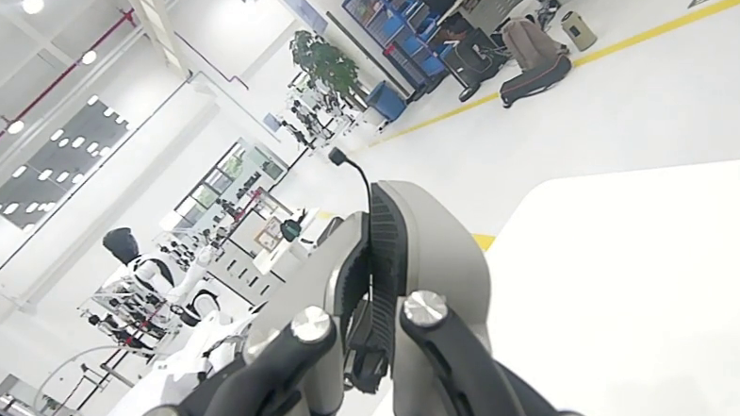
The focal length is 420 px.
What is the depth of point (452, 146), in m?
3.538
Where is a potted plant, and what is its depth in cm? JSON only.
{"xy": [320, 58], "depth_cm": 572.5}
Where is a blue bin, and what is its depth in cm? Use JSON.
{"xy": [383, 96], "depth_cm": 557.0}
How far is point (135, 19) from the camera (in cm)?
749.5
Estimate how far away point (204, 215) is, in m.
6.958
